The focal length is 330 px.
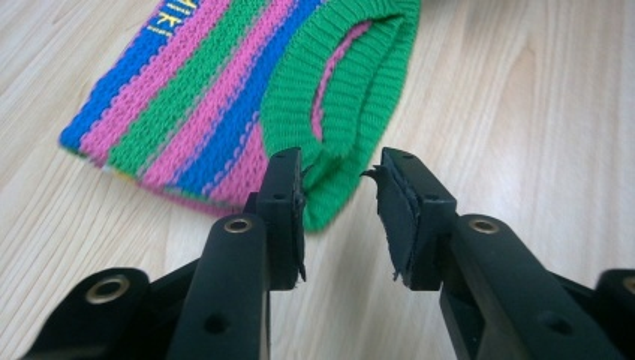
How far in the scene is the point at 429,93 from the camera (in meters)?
0.159

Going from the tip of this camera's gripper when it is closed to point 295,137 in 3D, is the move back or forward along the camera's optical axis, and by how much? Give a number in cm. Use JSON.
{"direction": "forward", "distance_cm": 3.2}

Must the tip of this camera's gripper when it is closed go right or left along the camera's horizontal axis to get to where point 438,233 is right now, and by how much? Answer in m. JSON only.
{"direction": "right", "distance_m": 0.019}

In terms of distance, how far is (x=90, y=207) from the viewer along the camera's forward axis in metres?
0.160

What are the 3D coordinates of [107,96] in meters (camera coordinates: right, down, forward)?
(-0.097, -0.039, 0.149)

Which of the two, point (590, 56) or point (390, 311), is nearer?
point (390, 311)

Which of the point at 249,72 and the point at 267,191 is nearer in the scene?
the point at 267,191

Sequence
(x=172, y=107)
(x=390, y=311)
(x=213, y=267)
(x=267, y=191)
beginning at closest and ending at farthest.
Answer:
(x=213, y=267), (x=267, y=191), (x=390, y=311), (x=172, y=107)

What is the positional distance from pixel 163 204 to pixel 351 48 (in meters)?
0.121

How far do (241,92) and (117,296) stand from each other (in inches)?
4.53

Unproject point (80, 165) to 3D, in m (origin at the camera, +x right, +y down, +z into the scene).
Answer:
(-0.127, -0.008, 0.172)

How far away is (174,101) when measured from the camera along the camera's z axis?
151mm

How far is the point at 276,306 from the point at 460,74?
0.455 feet

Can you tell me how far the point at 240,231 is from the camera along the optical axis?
0.072 meters

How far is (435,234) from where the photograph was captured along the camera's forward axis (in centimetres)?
7.8

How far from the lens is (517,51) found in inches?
6.37

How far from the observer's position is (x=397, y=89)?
6.33 inches

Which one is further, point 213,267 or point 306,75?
point 306,75

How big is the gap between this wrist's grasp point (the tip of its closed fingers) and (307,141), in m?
0.040

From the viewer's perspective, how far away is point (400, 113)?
156 millimetres

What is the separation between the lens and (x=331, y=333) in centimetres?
12.1

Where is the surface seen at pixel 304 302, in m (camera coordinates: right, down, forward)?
(-0.005, 0.048, 0.127)

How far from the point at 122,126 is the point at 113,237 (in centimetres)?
5.2

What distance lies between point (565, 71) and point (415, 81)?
0.070 m

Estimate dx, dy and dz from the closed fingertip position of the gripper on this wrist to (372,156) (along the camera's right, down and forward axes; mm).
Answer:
(15, -13, 36)

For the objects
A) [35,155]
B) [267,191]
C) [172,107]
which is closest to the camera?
[267,191]
